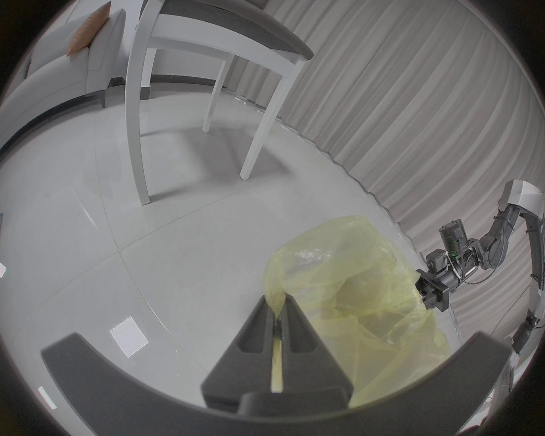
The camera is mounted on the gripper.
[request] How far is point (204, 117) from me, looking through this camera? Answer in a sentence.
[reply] The camera sees point (204, 117) at a depth of 71.3 cm.
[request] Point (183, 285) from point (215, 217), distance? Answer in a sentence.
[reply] distance from point (183, 285) to point (215, 217) is roughly 18.7 cm
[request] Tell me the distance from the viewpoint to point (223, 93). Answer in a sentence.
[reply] From the viewpoint of this photo, point (223, 93) is 131.4 cm away.
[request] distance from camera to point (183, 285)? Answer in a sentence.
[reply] Looking through the camera, point (183, 285) is about 24.8 cm away.
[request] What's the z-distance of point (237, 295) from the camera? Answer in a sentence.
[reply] The image puts point (237, 295) at a depth of 28.7 cm.
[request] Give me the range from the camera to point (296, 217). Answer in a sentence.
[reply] Seen from the camera, point (296, 217) lies at a depth of 52.2 cm.
